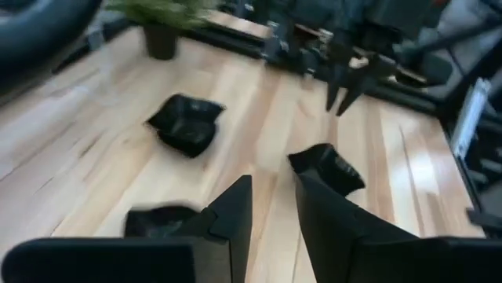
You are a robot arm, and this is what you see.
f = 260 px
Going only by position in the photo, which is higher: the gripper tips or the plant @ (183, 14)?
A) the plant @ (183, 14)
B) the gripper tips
A) the plant @ (183, 14)
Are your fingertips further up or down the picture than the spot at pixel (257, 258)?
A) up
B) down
A) up
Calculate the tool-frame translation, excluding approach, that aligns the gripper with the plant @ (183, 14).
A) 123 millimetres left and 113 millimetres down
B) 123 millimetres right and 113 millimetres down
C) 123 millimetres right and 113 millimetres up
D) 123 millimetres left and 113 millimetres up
D) 123 millimetres left and 113 millimetres up
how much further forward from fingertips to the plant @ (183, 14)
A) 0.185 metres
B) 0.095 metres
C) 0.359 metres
C) 0.359 metres
